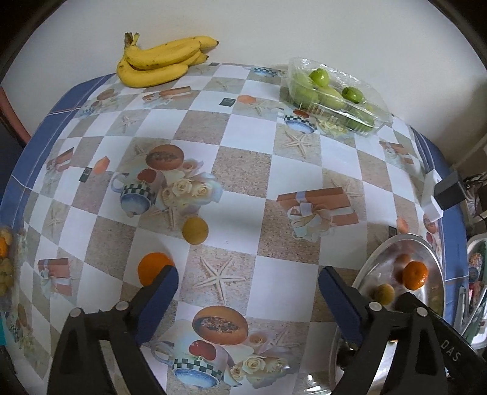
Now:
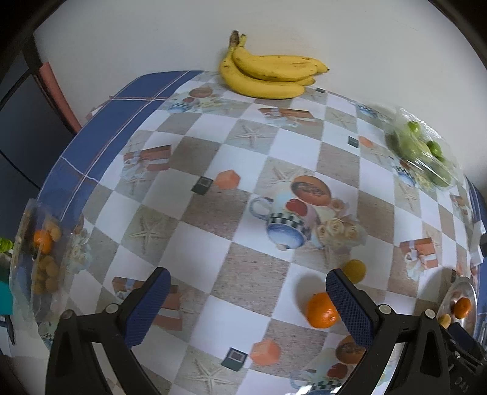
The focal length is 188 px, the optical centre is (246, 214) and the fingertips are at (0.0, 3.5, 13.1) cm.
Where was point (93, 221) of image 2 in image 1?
[28, 221]
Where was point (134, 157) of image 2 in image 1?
[52, 163]
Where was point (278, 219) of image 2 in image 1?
[130, 189]
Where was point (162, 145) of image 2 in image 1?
[69, 149]
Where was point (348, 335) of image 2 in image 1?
[204, 307]
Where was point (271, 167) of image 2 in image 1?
[133, 146]
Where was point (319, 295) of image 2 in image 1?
[149, 254]
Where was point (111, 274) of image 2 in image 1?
[37, 259]
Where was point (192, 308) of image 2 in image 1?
[76, 275]
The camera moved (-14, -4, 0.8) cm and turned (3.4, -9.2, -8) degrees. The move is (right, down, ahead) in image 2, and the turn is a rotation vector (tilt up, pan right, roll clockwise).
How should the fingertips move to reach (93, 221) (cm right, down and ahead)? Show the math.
Same point in image 1: (28, 221)
Lens distortion: too large to triangulate
Depth ≈ 21.2 cm
Right of the camera ≈ -23.1 cm
Down from the camera ≈ 1.0 cm
From the fingertips = (right, down, depth) - fingertips = (-23.1, 1.0, 21.2) - (0.0, 3.5, 13.1) = (-23.1, -2.5, 8.1) cm
If I closed now, would that point be between the fingertips? no
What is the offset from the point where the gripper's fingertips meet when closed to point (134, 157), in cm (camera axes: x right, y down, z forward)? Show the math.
Same point in image 1: (52, 163)
Lens distortion: too large to triangulate
Depth ≈ 25.5 cm
Right of the camera ≈ -18.4 cm
Down from the camera ≈ -9.3 cm
From the fingertips = (right, down, depth) - fingertips = (-18.4, -9.3, 25.5) - (0.0, 3.5, 13.1) = (-18.4, -12.8, 12.4) cm
If I closed now, would that point be between the fingertips? no
